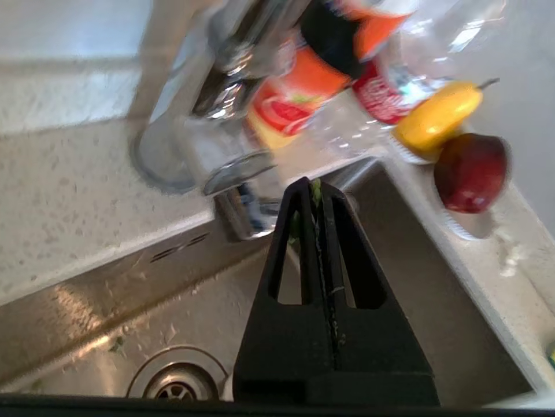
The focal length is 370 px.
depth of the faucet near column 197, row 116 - 7.8 inches
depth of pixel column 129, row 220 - 9.2 inches
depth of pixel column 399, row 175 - 16.0 inches
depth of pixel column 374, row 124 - 12.5 inches
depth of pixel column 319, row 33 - 9.0 inches
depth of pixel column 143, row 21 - 8.3 inches
